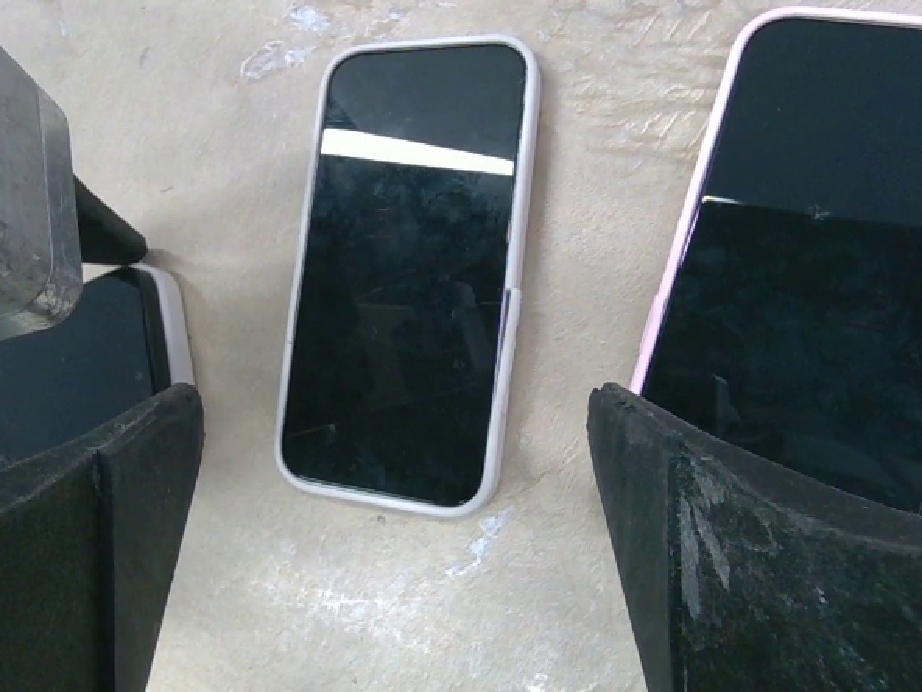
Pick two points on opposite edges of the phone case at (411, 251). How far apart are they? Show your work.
Real size ≈ 15.0 cm
Opposite edges: (380, 504), (438, 39)
Size in pixels = √((438 − 380)² + (504 − 39)²) = 469 px
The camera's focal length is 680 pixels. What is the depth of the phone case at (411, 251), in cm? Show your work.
Distance = focal length × real size ÷ size in pixels = 680 × 15.0 ÷ 469 = 21.7 cm
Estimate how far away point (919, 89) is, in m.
0.17
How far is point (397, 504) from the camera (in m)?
0.21
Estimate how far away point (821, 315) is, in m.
0.17
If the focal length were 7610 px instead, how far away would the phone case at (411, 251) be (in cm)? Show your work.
Distance = focal length × real size ÷ size in pixels = 7610 × 15.0 ÷ 469 = 243.4 cm
